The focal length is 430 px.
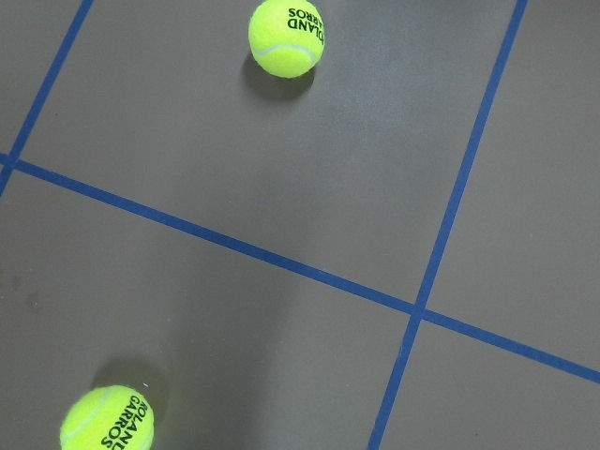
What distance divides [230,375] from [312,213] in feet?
0.54

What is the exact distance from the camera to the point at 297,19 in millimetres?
357

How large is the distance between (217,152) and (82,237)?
5.77 inches

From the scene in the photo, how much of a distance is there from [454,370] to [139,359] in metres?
0.28

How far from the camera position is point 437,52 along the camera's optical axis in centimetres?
42.2

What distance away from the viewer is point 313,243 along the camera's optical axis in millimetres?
399

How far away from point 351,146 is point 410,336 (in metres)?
0.18

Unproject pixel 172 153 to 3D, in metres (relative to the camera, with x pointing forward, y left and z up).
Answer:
(0.406, 0.120, 0.066)

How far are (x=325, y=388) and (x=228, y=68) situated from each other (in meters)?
0.31

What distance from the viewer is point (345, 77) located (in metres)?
0.42

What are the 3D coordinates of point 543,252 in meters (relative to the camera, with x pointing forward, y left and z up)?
(0.401, -0.226, -0.027)

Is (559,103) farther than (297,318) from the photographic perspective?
Yes

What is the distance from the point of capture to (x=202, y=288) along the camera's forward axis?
392 millimetres

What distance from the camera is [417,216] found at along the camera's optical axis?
0.40 meters

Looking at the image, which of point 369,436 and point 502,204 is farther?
point 502,204

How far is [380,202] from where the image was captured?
1.327 ft

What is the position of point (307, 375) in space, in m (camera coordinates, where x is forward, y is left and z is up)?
(0.385, -0.007, -0.135)

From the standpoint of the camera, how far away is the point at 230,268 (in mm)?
395

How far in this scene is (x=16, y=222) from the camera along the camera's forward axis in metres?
0.40

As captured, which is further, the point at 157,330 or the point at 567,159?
the point at 567,159

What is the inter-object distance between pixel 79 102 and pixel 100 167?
67 millimetres
